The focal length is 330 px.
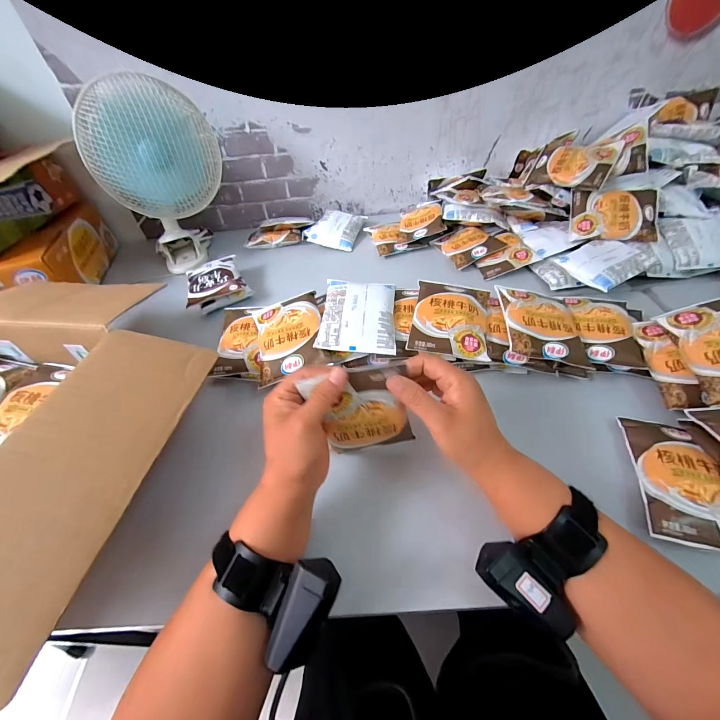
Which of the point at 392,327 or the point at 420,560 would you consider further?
the point at 392,327

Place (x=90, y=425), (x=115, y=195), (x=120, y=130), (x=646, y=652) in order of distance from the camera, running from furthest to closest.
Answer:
(x=115, y=195) > (x=120, y=130) > (x=90, y=425) > (x=646, y=652)

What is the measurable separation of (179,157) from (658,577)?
0.816m

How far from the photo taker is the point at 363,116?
2.249 feet

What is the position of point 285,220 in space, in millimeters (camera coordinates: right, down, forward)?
(-171, -321, 753)

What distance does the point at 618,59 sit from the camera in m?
0.637

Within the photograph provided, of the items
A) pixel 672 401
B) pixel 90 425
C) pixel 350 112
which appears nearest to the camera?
pixel 90 425

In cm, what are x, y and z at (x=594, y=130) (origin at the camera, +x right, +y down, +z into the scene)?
(52.0, -50.9, 72.6)

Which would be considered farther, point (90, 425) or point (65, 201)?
point (65, 201)

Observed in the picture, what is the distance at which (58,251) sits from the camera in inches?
22.96

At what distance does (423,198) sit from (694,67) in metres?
0.566

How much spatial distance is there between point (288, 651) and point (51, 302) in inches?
20.81

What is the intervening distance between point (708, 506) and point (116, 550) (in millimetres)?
571

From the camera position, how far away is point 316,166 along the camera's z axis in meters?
0.746

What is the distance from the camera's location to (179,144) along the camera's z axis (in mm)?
573

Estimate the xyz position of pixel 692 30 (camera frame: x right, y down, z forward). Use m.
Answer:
(0.628, -0.622, 0.620)

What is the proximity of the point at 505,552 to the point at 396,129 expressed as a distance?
2.585ft

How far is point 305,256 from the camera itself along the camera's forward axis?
0.697 m

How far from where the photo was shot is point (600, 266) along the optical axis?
520 mm

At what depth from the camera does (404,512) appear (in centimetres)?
33.4

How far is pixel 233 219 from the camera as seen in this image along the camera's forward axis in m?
0.825

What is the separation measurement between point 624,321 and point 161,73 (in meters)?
0.891

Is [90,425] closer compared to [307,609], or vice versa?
[307,609]
